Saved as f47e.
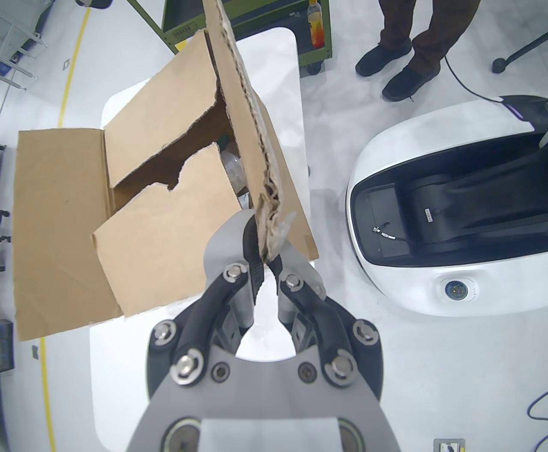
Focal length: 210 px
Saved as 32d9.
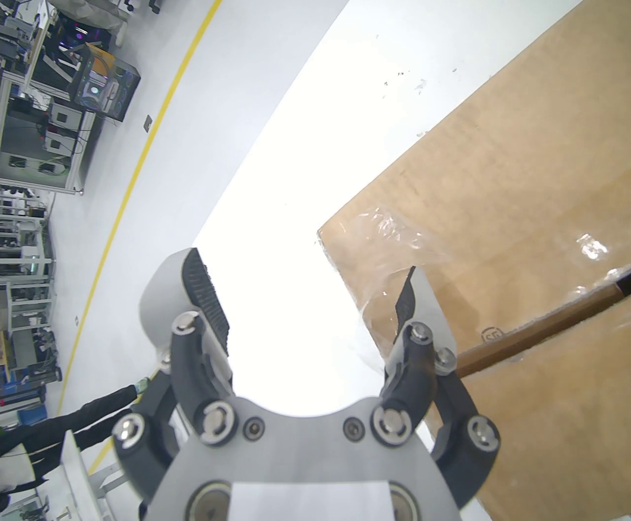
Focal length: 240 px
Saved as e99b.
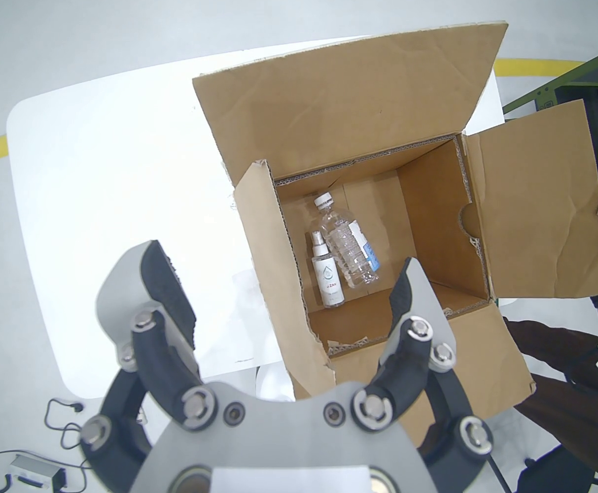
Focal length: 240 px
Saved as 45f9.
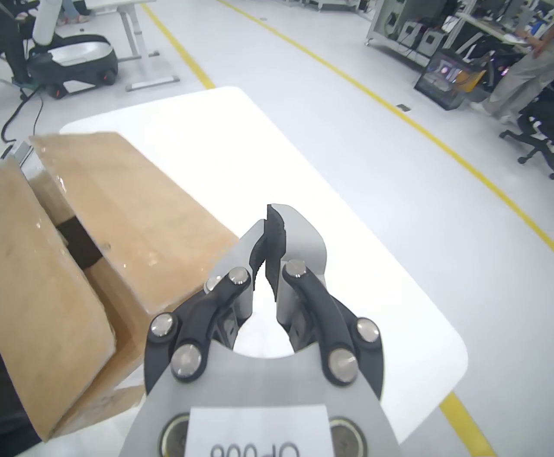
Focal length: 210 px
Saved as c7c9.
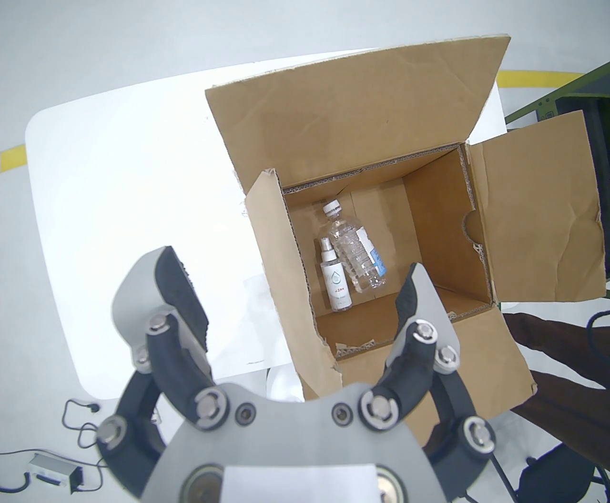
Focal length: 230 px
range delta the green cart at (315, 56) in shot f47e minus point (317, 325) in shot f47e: 34.0 in
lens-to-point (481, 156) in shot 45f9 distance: 65.5 in
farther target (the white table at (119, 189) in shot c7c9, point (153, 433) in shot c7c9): The white table at (119, 189) in shot c7c9
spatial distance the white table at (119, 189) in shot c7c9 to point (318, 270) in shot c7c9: 16.1 in
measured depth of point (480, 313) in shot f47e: 18.5 in
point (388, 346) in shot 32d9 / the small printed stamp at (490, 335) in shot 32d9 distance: 2.1 in
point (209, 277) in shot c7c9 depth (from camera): 17.4 in
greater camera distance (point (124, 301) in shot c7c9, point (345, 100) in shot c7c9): Point (345, 100) in shot c7c9
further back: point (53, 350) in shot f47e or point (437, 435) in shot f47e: Point (53, 350) in shot f47e
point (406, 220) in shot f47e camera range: 25.2 in
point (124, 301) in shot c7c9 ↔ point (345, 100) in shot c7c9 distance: 9.5 in
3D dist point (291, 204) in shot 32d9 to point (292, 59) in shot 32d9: 46.6 in
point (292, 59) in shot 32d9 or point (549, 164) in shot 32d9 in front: Point (549, 164) in shot 32d9
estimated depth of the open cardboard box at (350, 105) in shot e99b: 9.2 in
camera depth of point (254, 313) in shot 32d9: 17.5 in
